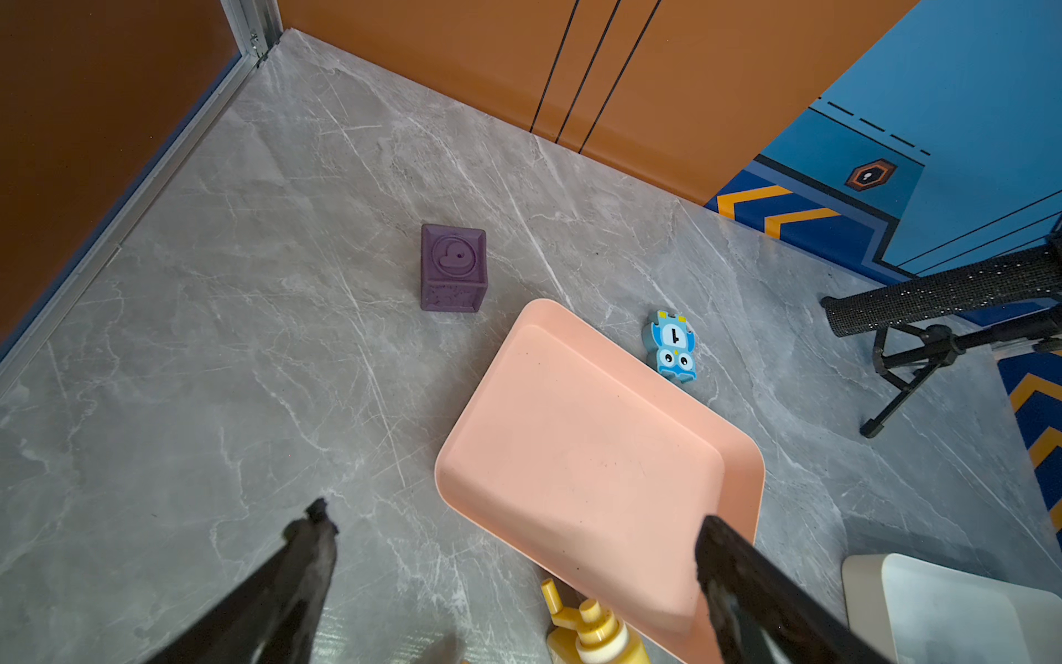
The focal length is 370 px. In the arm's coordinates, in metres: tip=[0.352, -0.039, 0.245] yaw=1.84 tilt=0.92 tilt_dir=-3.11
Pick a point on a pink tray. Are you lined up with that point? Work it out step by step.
Pink tray: pixel (588, 462)
Where the gripper would land if it went straight down: (435, 514)
Gap right in the image: about 0.134 m
Gap up in the image: about 0.039 m
Image right, in the arm's axes = (cos(yaw), sin(yaw)) = (cos(1.84), sin(1.84)) = (-0.266, 0.964)
Image up, in the arm's axes = (-sin(yaw), cos(yaw)) = (-0.964, -0.266)
Move = gap right * image right + gap up * image up = 0.134 * (-0.266, 0.964) + 0.039 * (-0.964, -0.266) = (-0.073, 0.119) m
New position = tip + move = (0.352, -0.039) + (-0.073, 0.119) = (0.279, 0.080) m
Length of the move = sqrt((-0.073)^2 + 0.119^2) = 0.140 m
Lined up (within 0.02 m)? 0.140 >= 0.02, so no
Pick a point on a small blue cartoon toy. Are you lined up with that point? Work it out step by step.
Small blue cartoon toy: pixel (665, 335)
Where the gripper would land if it went straight down: (435, 514)
Gap right in the image: about 0.225 m
Gap up in the image: about 0.159 m
Image right, in the arm's axes = (cos(yaw), sin(yaw)) = (cos(1.84), sin(1.84)) = (-0.266, 0.964)
Image up, in the arm's axes = (-sin(yaw), cos(yaw)) = (-0.964, -0.266)
Move = gap right * image right + gap up * image up = 0.225 * (-0.266, 0.964) + 0.159 * (-0.964, -0.266) = (-0.213, 0.175) m
New position = tip + move = (0.352, -0.039) + (-0.213, 0.175) = (0.139, 0.136) m
Length of the move = sqrt((-0.213)^2 + 0.175^2) = 0.276 m
Lined up (within 0.02 m)? 0.276 >= 0.02, so no
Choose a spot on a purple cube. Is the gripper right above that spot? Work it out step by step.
Purple cube: pixel (451, 247)
Where the gripper would land if it went straight down: (435, 514)
Gap right in the image: about -0.008 m (measured in the arm's xy plane; from this camera angle, the point appears right of the landing spot)
Gap up in the image: about 0.195 m
Image right, in the arm's axes = (cos(yaw), sin(yaw)) = (cos(1.84), sin(1.84)) = (-0.266, 0.964)
Image up, in the arm's axes = (-sin(yaw), cos(yaw)) = (-0.964, -0.266)
Move = gap right * image right + gap up * image up = -0.008 * (-0.266, 0.964) + 0.195 * (-0.964, -0.266) = (-0.186, -0.060) m
New position = tip + move = (0.352, -0.039) + (-0.186, -0.060) = (0.166, -0.099) m
Length of the move = sqrt((-0.186)^2 + (-0.060)^2) = 0.195 m
Lined up (within 0.02 m)? 0.195 >= 0.02, so no
